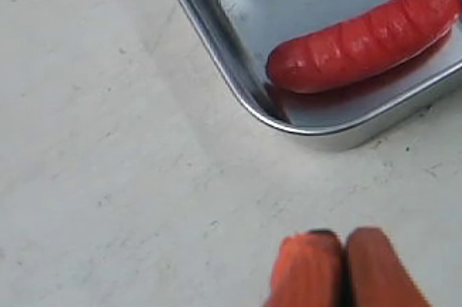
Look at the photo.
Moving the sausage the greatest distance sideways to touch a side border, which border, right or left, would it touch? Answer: left
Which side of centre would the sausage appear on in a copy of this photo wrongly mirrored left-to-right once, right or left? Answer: left
